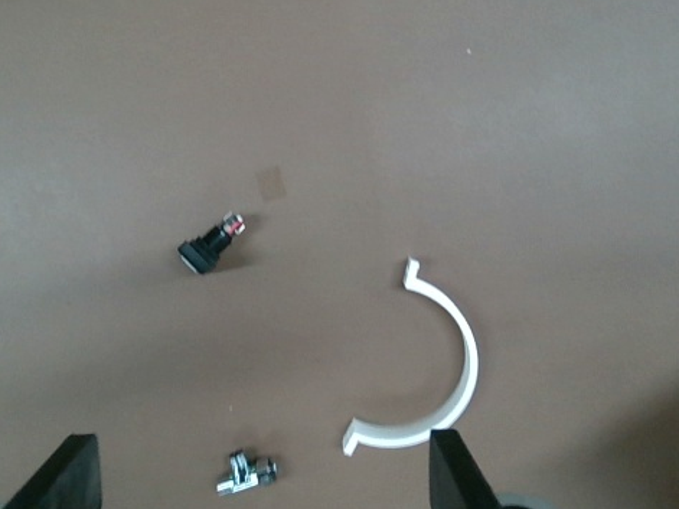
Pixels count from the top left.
Estimate the distance from the camera to the spot at pixel (289, 271). Roughly is fine.
Answer:
Measured from the camera, the spot at pixel (289, 271) is 0.53 m away.
quick q: the spot at pixel (542, 454) under 0.23 m from the cam? Return a boolean.
Answer:
False
is the spot at pixel (326, 440) further away than 1 m from cam
Return a boolean.
Answer:
False
